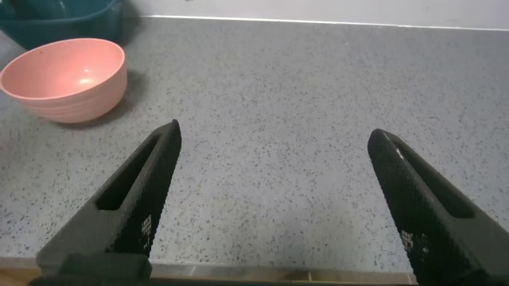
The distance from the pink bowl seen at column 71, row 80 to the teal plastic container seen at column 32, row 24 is 0.11 m.
